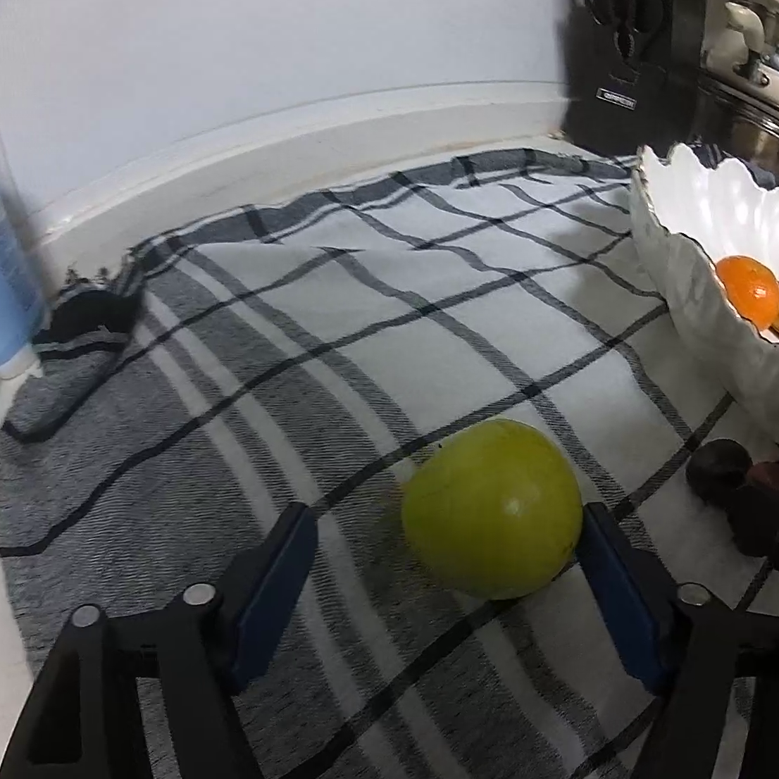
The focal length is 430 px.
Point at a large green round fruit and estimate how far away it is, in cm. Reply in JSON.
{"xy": [491, 513], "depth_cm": 9.1}
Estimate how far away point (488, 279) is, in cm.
21.7
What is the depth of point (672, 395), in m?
0.178
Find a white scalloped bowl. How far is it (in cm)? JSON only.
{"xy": [694, 214], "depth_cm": 23.9}
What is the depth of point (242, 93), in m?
0.215
